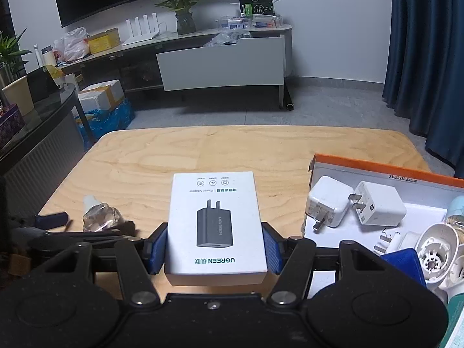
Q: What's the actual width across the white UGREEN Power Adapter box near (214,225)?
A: 5.1 centimeters
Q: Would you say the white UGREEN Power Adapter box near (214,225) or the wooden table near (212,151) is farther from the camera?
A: the wooden table
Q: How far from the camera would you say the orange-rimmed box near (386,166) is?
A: 21.0 centimeters
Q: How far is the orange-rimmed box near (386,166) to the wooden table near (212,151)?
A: 24.3 centimeters
